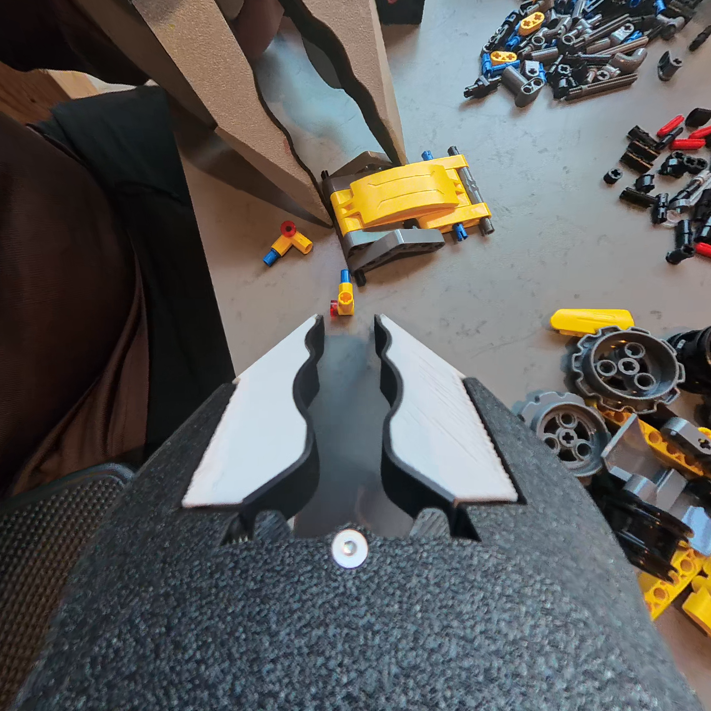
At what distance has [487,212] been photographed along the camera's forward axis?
0.16 meters

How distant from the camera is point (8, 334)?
0.18m

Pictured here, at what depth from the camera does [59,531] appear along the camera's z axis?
139 mm

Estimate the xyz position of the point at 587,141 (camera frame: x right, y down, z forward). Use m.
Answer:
(0.134, -0.124, 0.177)

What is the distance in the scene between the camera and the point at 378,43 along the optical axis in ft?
0.41

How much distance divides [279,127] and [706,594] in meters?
0.25

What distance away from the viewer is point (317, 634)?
0.141ft

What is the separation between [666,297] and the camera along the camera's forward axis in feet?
0.52

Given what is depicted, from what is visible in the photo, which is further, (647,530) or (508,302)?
(508,302)

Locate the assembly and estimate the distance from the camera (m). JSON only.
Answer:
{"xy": [406, 197], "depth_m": 0.148}

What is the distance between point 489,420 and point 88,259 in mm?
287

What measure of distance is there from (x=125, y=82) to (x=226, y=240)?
15.0 centimetres

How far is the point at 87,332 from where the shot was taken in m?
0.22

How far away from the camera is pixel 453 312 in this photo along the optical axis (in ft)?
0.52

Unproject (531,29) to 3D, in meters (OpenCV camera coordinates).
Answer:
(0.107, -0.198, 0.185)

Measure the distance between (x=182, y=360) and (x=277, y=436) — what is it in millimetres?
210

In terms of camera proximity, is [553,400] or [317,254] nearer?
[553,400]
